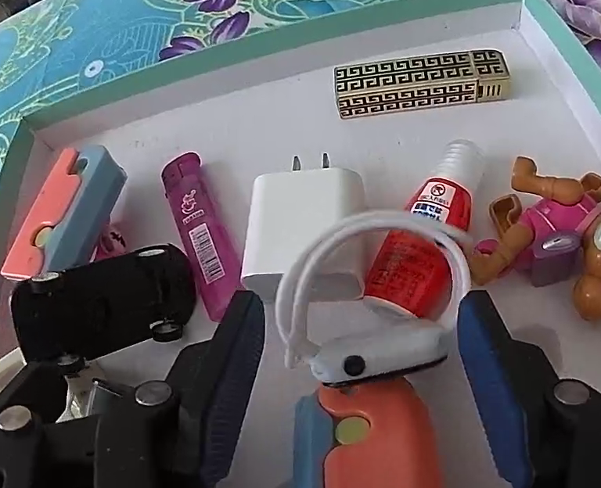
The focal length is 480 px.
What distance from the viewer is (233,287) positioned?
0.588 feet

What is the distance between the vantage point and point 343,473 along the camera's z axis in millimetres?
119

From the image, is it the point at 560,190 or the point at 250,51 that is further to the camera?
the point at 250,51

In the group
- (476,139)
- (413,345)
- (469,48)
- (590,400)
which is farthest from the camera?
(469,48)

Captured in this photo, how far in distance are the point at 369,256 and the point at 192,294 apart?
0.07m

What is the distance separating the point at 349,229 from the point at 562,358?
0.293 ft

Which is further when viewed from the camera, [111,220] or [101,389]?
[111,220]

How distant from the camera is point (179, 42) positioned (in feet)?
0.90

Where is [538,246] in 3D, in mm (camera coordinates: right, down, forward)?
(77, 3, 143)

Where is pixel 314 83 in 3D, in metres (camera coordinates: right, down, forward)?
(0.006, -0.080, 0.231)

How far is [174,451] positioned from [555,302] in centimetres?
13.9

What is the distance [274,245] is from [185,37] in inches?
7.13

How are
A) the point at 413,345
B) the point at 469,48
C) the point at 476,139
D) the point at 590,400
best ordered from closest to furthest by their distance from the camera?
the point at 590,400 < the point at 413,345 < the point at 476,139 < the point at 469,48

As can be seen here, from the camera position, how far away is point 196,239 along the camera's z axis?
19.3 centimetres

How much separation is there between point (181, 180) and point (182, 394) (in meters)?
0.14

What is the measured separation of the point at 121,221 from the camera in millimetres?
220

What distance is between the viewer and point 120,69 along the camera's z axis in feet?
0.91

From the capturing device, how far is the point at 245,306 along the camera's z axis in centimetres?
11.5

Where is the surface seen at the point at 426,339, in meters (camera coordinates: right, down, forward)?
(0.036, 0.028, 0.135)

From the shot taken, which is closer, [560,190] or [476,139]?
[560,190]

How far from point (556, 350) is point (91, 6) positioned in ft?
1.24

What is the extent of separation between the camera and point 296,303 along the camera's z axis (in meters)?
0.14

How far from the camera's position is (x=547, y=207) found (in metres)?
0.15
